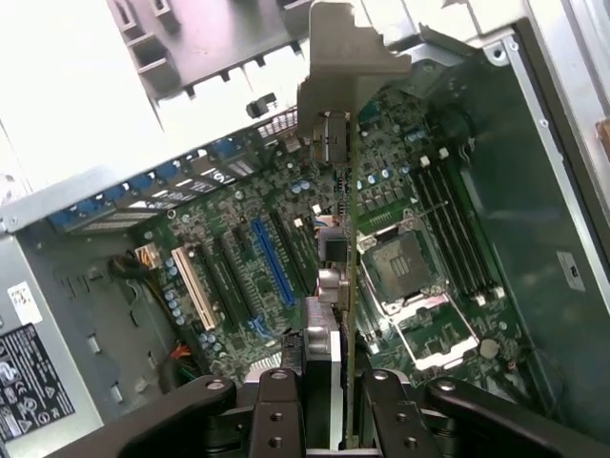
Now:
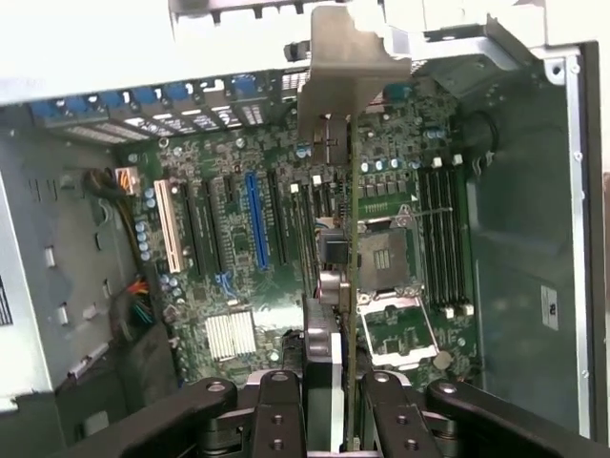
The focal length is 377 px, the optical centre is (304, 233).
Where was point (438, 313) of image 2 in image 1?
[470, 303]
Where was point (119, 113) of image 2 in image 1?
[124, 201]
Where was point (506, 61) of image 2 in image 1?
[450, 58]
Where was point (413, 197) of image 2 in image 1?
[412, 200]
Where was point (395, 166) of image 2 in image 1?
[386, 176]
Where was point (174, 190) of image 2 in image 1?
[191, 254]
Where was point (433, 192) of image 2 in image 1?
[430, 189]
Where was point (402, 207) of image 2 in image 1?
[405, 211]
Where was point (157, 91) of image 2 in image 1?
[151, 174]
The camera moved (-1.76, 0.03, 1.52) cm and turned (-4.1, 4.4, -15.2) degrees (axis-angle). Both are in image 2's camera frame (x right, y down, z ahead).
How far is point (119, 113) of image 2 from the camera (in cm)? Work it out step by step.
Match in image 1: (124, 201)
Lens distortion: small
With the camera's turn undone = (124, 201) rotated by (4.1, -4.4, 15.2) degrees = (104, 119)
Shift in x = 104 - 119 = -15 px
Pixels from centre = 104 - 304 = -200 px
Depth = (focal length × move right - pixels from centre × move ahead) / shift = (377 × (-1.76) - (-200) × 1.52) / (-15) = (-663.52 - (-304)) / (-15) = -359.52 / (-15) = 24.0 cm
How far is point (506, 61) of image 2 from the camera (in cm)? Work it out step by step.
Match in image 1: (450, 58)
Lens distortion: small
With the camera's turn undone = (450, 58) rotated by (4.1, -4.4, 15.2) degrees = (466, 72)
Shift in x = 466 - 506 = -40 px
Pixels from centre = 466 - 304 = 162 px
Depth = (focal length × move right - pixels from centre × move ahead) / shift = (377 × (-1.76) - 162 × 1.52) / (-40) = (-663.52 - 246.24) / (-40) = -909.76 / (-40) = 22.7 cm
